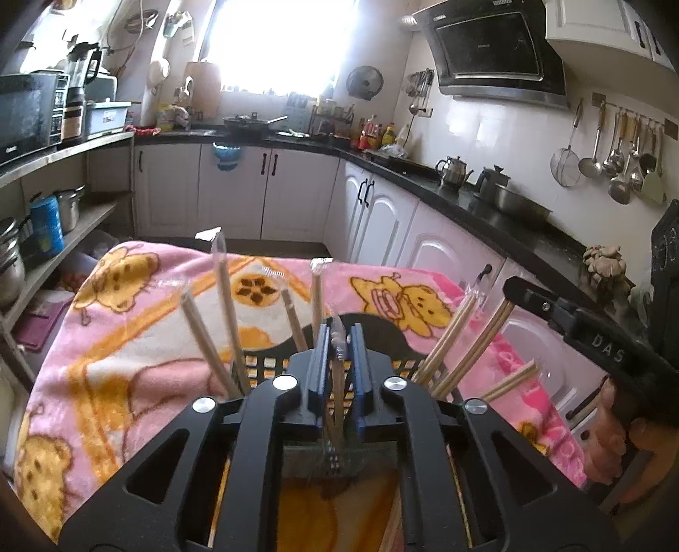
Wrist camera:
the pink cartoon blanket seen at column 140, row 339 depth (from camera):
27 centimeters
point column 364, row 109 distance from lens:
180 centimeters
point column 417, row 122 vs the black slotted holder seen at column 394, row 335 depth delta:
144 centimeters
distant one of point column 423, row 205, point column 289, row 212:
point column 289, row 212
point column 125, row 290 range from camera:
33 centimeters
